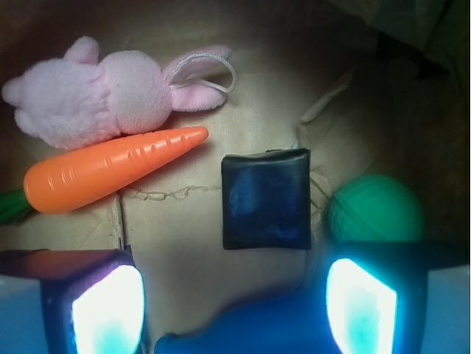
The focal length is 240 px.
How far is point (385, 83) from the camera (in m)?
0.128
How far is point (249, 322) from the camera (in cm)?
11.3
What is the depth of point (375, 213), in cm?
9.8
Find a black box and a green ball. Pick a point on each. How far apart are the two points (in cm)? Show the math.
Black box: at (266, 198), depth ≈ 11.1 cm
Green ball: at (375, 208), depth ≈ 9.9 cm
Gap across the image ≈ 4.4 cm
Depth gap = 11.1 − 9.9 = 1.2 cm
Total distance = √(gap across the image² + depth gap²) = √(4.4² + 1.2²) = 4.6 cm
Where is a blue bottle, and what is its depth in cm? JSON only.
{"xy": [251, 334], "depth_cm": 11.0}
